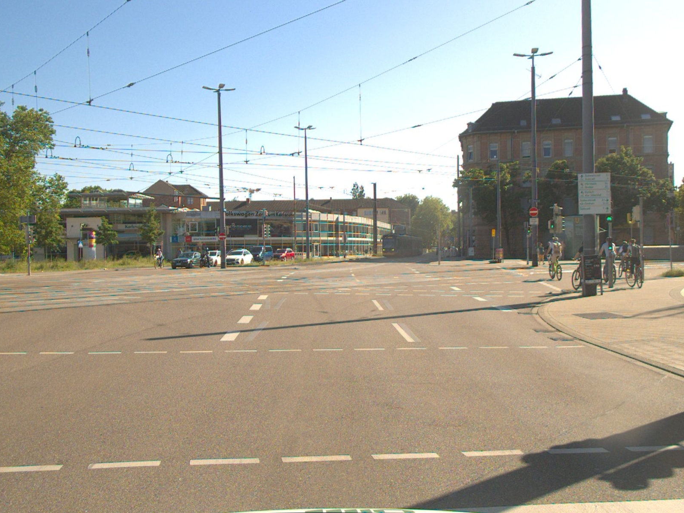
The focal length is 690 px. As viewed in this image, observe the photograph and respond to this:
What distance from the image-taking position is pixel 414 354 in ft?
34.8

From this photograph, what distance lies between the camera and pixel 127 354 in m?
10.4

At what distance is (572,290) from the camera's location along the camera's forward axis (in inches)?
958

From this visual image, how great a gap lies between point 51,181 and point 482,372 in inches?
3011

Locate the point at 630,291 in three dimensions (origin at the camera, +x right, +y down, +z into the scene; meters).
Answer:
(9.21, 1.08, 22.34)

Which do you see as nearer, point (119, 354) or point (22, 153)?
point (119, 354)

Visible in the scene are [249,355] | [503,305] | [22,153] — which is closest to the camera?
[249,355]

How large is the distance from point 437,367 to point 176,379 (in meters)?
3.47

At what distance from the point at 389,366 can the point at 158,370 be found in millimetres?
3089

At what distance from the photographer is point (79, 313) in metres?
16.6

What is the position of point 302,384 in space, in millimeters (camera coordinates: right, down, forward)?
(-469, 1431, 8121)

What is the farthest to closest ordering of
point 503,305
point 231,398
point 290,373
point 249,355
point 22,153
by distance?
point 22,153 → point 503,305 → point 249,355 → point 290,373 → point 231,398

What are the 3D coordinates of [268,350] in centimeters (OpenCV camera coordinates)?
(-117, 141, 1088)

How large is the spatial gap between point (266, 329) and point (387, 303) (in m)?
6.64

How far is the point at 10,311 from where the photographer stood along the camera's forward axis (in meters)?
17.1

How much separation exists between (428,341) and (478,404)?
5.13 metres

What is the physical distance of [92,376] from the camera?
845 cm

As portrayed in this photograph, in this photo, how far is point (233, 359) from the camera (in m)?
9.95

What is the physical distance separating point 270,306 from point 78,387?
11039 mm

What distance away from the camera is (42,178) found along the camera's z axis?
76070 mm

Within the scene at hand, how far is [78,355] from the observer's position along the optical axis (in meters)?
10.3

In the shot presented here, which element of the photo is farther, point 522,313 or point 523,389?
point 522,313
